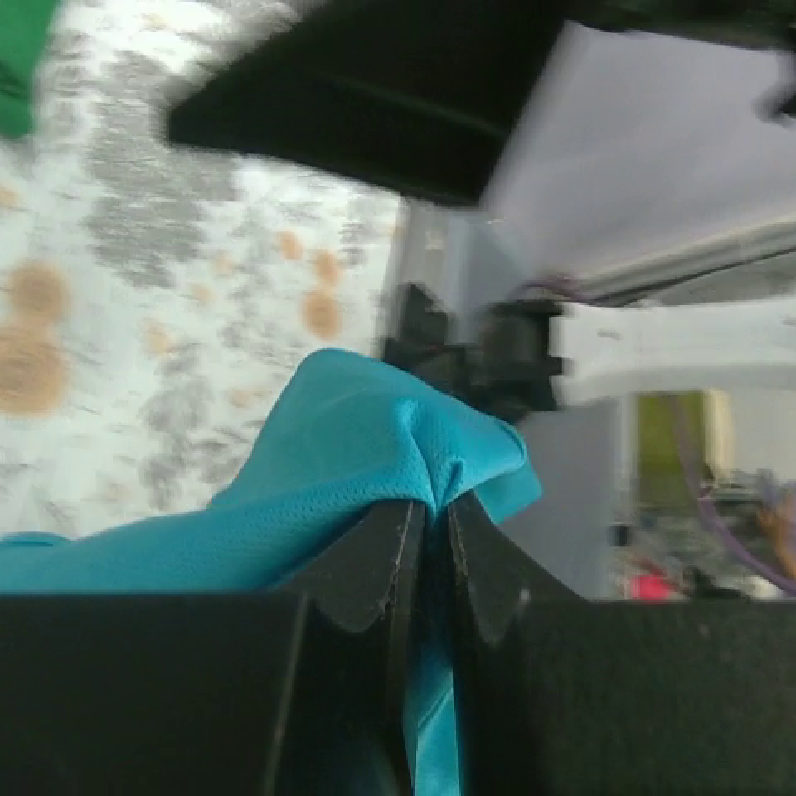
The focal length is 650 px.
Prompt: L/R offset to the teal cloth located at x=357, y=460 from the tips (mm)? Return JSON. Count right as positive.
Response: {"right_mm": -14}

